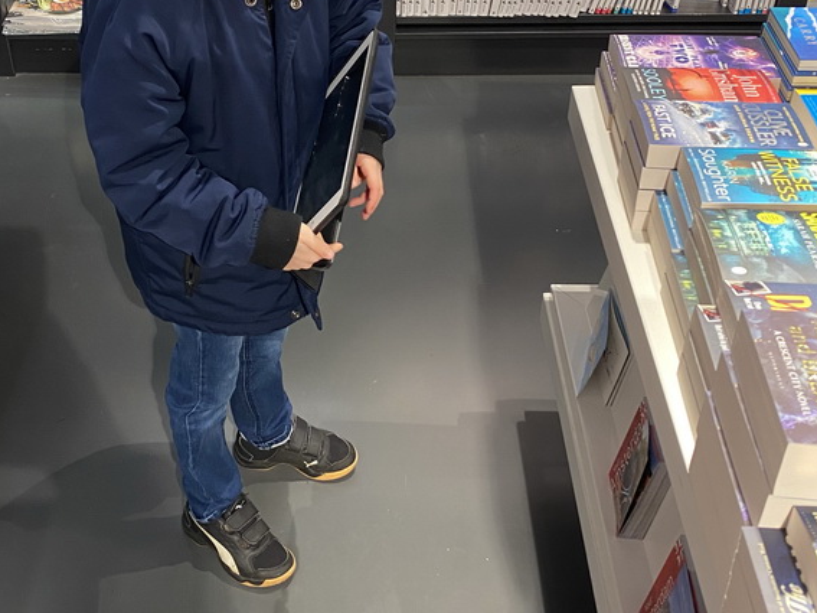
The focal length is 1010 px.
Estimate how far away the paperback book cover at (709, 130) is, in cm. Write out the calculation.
Edges: (633, 135), (806, 135)
True size ≈ 25.5 cm
Apparent size = 806 - 633 = 173 px
Depth = focal length × true size / apparent size = 1010 × 25.5 / 173 = 148.9 cm
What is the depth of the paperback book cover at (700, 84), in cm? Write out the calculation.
Edges: (619, 85), (775, 85)
True size ≈ 24.4 cm
Apparent size = 775 - 619 = 156 px
Depth = focal length × true size / apparent size = 1010 × 24.4 / 156 = 158.0 cm
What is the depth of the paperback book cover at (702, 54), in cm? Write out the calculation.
Edges: (606, 50), (772, 57)
True size ≈ 28.0 cm
Apparent size = √((772 - 606)² + (57 - 50)²) = 166 px
Depth = focal length × true size / apparent size = 1010 × 28.0 / 166 = 170.4 cm
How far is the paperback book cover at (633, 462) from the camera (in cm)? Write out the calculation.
Edges: (643, 402), (622, 537)
True size ≈ 22.3 cm
Apparent size = √((643 - 622)² + (537 - 402)²) = 137 px
Depth = focal length × true size / apparent size = 1010 × 22.3 / 137 = 164.4 cm
